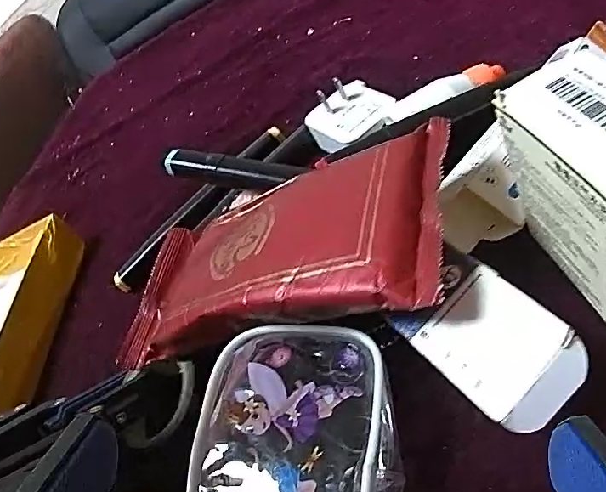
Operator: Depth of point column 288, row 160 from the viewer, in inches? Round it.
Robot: 12 in
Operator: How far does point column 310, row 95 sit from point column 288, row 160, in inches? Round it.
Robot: 3 in
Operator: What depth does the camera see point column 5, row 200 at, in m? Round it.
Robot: 1.45 m
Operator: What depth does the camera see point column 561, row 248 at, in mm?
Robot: 168 mm
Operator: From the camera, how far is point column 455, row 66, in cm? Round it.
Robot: 30 cm
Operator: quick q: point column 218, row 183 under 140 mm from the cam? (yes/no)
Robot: no
